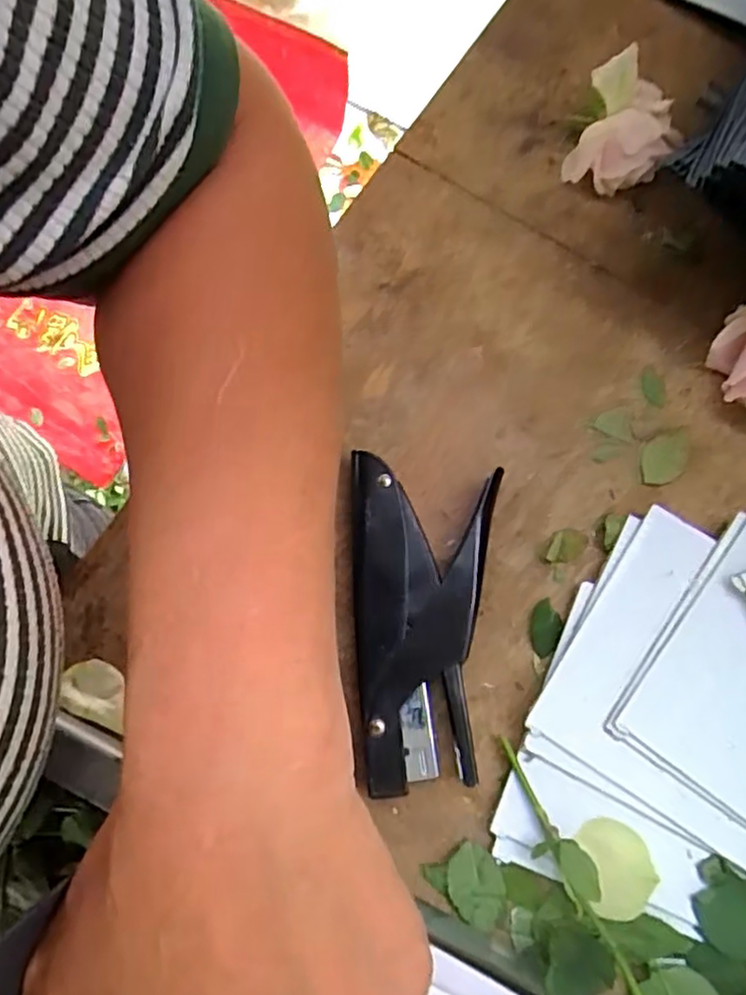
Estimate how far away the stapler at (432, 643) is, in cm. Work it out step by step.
Edge pixels: (382, 459), (382, 799)
True size ~ 15.6 cm
Size in the image = 799 - 459 = 340 px
Focal length ~ 680 px
Distance = focal length * true size / size in the image = 680 * 15.6 / 340 = 31.2 cm
